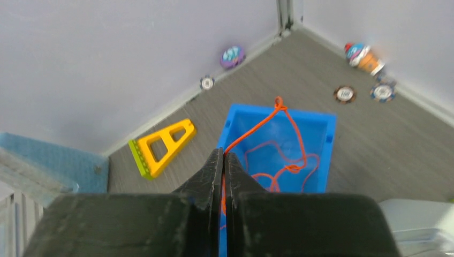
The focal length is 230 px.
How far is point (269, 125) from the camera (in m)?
0.364
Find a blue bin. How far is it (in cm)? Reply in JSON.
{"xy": [316, 124], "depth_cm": 32.0}
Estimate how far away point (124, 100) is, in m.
0.532
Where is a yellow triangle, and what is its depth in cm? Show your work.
Pixel: (163, 135)
Endpoints: (144, 159), (192, 138)
Span in pixels = sqrt((192 - 144)**2 + (159 - 138)**2) = 52 px
Real span ~ 10.5 cm
Distance from the camera = focal length * real span / span in pixels = 230 * 10.5 / 52 = 46.4 cm
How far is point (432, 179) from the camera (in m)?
0.338
